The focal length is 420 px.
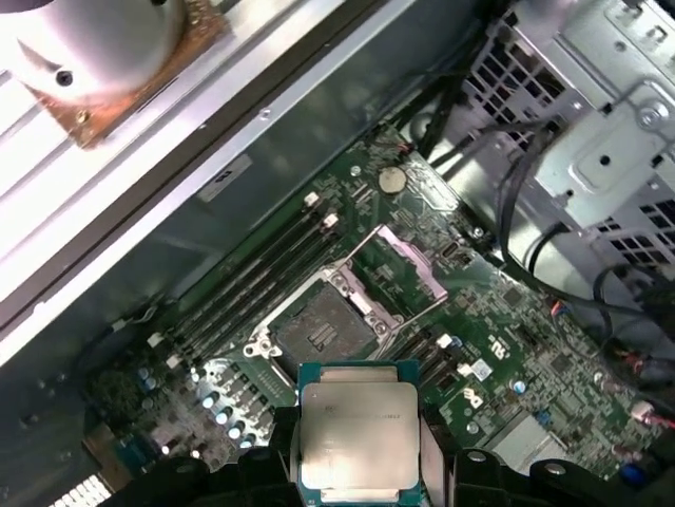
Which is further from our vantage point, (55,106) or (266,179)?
(55,106)

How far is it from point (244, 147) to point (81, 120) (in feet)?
0.799

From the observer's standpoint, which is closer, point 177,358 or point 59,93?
point 177,358

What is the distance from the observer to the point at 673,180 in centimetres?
22.9

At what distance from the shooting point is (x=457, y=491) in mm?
95

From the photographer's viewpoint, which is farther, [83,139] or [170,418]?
[83,139]

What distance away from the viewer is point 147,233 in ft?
0.525

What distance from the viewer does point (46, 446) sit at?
225 mm

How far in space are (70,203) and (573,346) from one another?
40.1 centimetres

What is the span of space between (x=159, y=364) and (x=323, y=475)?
0.652 feet

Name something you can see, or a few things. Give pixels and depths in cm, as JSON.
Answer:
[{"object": "cpu cover", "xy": [425, 273], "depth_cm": 30.6}]

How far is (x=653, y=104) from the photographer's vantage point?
0.230 meters

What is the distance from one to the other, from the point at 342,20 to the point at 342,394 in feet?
0.468

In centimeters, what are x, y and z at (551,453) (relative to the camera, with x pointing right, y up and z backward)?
(15.1, -13.7, -28.9)

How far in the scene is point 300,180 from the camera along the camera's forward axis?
299mm

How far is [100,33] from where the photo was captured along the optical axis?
0.901 feet

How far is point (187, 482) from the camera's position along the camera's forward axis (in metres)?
0.097

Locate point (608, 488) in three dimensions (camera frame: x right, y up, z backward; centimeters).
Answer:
(6.3, -5.4, -9.6)
